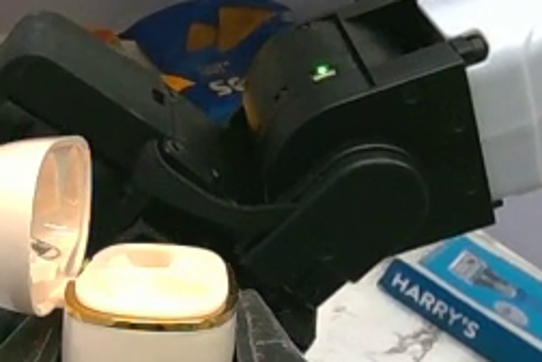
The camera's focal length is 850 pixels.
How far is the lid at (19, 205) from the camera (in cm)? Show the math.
Actual size ≈ 2.5 cm
Endpoints: (19, 141), (19, 311)
Size in the image = 311 − 141 = 170 px
Distance = focal length × actual size / size in the image = 850 × 2.5 / 170 = 12.5 cm
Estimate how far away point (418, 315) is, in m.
0.66
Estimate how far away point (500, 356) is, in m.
0.63
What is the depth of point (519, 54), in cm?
23.4
